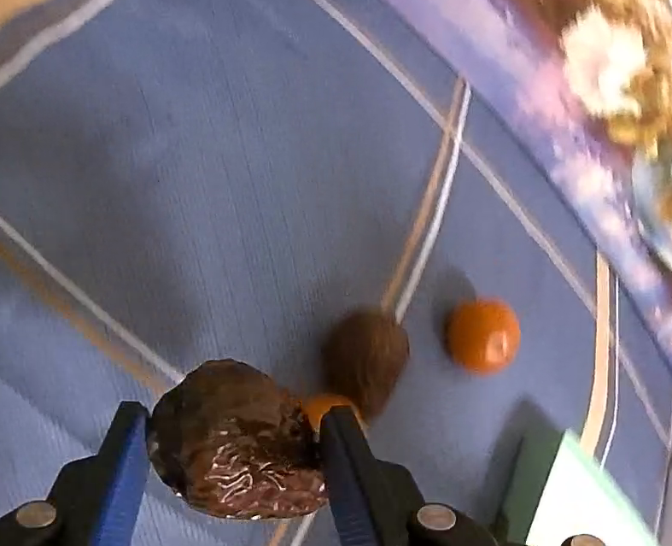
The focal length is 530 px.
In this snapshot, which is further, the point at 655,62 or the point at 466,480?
the point at 655,62

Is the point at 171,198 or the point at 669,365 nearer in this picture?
the point at 171,198

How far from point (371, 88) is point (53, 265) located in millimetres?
200

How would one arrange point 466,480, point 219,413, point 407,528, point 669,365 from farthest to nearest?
point 669,365 → point 466,480 → point 219,413 → point 407,528

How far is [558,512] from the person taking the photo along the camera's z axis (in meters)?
0.302

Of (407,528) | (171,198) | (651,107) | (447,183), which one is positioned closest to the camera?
(407,528)

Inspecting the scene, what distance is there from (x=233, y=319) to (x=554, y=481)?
0.207m

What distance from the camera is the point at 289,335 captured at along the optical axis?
0.692 feet

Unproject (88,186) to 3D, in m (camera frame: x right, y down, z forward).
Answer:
(-0.089, -0.032, 0.174)

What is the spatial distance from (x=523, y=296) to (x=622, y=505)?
0.183 meters

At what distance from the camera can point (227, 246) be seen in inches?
8.01

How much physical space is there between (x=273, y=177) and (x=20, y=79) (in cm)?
11.5

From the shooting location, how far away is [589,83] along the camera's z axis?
33.8 cm

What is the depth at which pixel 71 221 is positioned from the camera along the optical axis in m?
0.167

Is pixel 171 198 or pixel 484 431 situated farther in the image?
pixel 484 431

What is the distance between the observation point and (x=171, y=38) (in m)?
0.213

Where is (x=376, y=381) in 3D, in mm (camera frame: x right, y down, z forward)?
(17, 43, 205)

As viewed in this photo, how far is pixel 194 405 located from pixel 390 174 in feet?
0.636

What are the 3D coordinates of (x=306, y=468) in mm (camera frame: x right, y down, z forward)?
(-6, 45, 114)

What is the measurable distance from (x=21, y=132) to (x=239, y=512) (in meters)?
0.151

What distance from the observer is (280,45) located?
0.828ft

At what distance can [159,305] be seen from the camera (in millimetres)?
180

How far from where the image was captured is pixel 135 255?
0.179 metres
